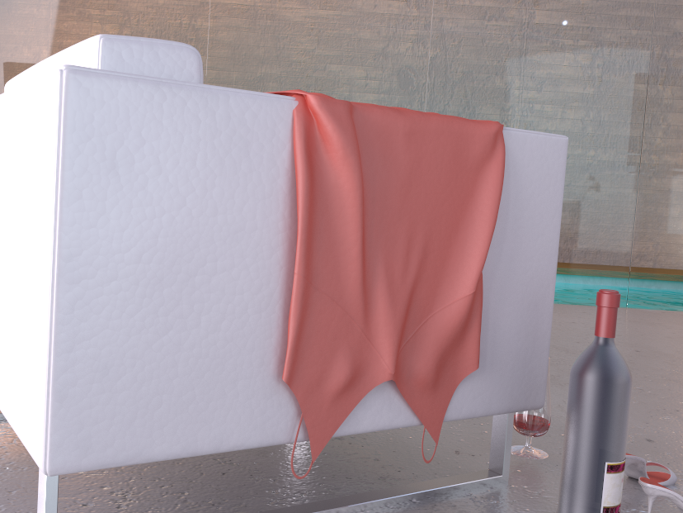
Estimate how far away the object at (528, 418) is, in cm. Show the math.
Edge pixels: (549, 358), (543, 459)
Real size ≈ 23.8 cm
Size in the image = sqrt((549 - 543)^2 + (459 - 358)^2) = 101 px
Focal length ≈ 730 px
Distance from the camera = focal length * real size / size in the image = 730 * 23.8 / 101 = 172.0 cm
